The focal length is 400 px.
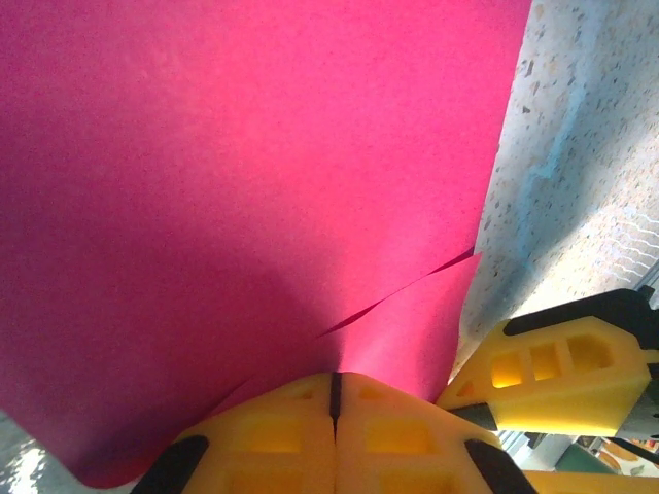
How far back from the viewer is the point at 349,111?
6.0 cm

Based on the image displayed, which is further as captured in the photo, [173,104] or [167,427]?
[167,427]

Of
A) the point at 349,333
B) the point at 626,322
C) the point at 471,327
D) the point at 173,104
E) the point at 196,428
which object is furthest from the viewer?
the point at 471,327

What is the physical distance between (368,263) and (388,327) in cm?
2.4

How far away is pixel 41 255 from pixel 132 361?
21mm

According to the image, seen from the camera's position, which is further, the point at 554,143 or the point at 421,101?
the point at 554,143

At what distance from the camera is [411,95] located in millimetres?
67

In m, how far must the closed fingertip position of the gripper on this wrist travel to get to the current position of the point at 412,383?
0.04

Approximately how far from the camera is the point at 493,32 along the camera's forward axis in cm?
7.4

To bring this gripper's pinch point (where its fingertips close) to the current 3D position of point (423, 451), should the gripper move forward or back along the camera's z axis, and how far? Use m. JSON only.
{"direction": "back", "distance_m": 0.027}

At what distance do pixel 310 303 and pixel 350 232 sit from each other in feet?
0.05

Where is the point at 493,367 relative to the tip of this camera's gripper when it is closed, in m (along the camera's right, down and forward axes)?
(0.051, 0.004, 0.034)

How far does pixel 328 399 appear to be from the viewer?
0.07 meters

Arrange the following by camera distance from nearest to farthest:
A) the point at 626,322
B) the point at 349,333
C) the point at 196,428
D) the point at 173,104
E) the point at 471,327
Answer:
1. the point at 173,104
2. the point at 196,428
3. the point at 349,333
4. the point at 626,322
5. the point at 471,327

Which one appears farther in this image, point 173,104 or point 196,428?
point 196,428

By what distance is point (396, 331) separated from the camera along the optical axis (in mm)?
101

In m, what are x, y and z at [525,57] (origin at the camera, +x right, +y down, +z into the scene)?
(0.042, -0.041, 0.086)

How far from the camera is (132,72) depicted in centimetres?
4.1

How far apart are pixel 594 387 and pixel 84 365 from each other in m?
0.12

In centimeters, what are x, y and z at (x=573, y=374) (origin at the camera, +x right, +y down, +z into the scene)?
(6.7, 3.5, 10.9)

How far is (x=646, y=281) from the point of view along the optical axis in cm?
38.8

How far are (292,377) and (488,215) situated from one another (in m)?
0.07

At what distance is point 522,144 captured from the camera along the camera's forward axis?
4.02 inches

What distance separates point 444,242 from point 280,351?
0.05 meters

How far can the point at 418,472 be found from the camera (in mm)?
56

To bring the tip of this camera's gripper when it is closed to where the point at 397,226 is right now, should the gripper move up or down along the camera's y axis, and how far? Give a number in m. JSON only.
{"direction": "up", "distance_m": 0.038}

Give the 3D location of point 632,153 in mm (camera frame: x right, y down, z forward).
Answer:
(130, -40, 170)
